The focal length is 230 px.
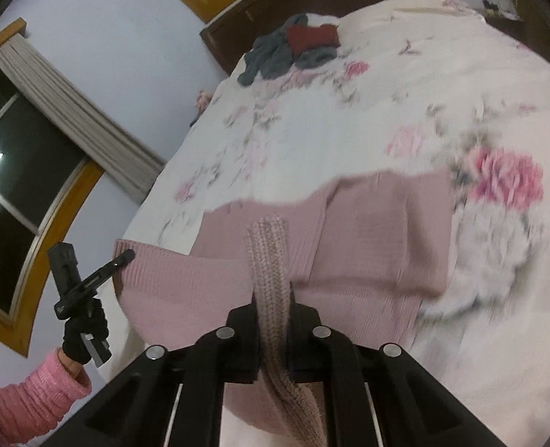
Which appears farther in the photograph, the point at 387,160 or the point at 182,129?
the point at 182,129

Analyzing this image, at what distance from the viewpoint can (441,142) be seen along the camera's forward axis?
26.2 cm

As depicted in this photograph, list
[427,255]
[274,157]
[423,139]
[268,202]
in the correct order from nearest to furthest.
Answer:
1. [427,255]
2. [423,139]
3. [268,202]
4. [274,157]

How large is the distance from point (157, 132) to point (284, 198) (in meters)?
1.536

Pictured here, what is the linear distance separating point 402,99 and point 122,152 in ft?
5.152

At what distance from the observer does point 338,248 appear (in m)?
0.288

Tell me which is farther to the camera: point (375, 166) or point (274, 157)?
point (274, 157)

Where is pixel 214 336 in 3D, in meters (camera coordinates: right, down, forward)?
(-0.022, 0.041, 0.074)

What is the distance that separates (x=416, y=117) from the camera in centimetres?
31.4

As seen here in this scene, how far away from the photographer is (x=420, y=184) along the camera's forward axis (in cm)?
23.3

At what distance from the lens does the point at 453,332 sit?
0.136 m

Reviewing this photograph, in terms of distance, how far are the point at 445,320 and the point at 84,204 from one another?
1735 mm

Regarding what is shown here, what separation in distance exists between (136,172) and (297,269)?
4.795ft

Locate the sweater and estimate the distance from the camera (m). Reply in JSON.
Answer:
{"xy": [365, 236], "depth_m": 0.270}

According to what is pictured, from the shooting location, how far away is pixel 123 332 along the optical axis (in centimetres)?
47.9

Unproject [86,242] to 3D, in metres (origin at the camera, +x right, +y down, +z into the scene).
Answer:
(-1.245, 0.119, 1.133)

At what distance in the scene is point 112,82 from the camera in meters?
1.152

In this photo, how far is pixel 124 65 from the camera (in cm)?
120.8
